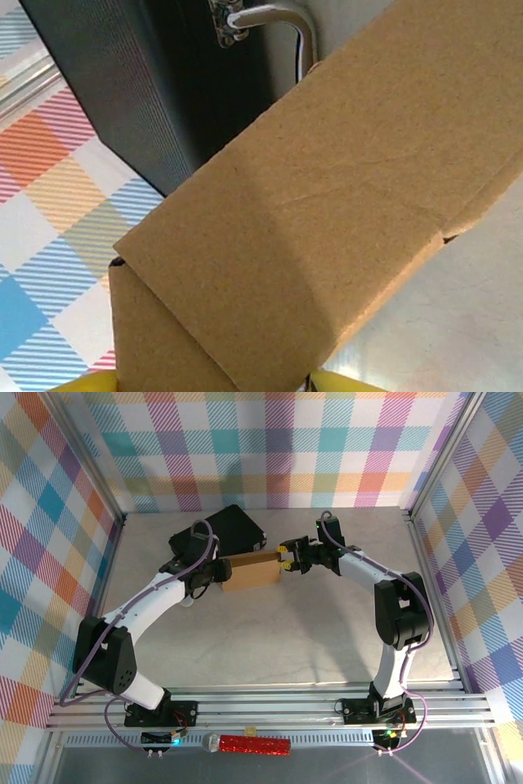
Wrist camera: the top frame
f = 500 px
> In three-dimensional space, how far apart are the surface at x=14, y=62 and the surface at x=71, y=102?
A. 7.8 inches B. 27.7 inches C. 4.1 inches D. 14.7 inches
C
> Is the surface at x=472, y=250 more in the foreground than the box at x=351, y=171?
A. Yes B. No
B
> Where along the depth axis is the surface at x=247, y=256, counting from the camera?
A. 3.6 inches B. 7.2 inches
A
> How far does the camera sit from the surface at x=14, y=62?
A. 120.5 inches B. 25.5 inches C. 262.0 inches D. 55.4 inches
B
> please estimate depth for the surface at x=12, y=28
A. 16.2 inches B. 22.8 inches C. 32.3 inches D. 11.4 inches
B
